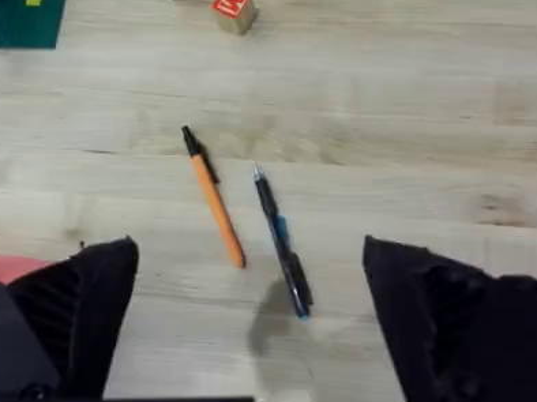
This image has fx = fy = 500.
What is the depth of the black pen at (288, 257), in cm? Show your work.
Physical span ≈ 13.7 cm
Endpoints: (261, 170), (307, 317)
Apparent span = sqrt((307 - 261)^2 + (317 - 170)^2) = 154 px
Distance from the camera = focal length * physical span / apparent span = 500 * 13.7 / 154 = 44.5 cm
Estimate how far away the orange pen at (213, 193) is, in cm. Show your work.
Physical span ≈ 14.7 cm
Endpoints: (185, 125), (243, 266)
Apparent span = sqrt((243 - 185)^2 + (266 - 125)^2) = 152 px
Distance from the camera = focal length * physical span / apparent span = 500 * 14.7 / 152 = 48.4 cm
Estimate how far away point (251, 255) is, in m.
0.445
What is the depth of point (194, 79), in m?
0.494
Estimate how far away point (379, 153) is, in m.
0.448
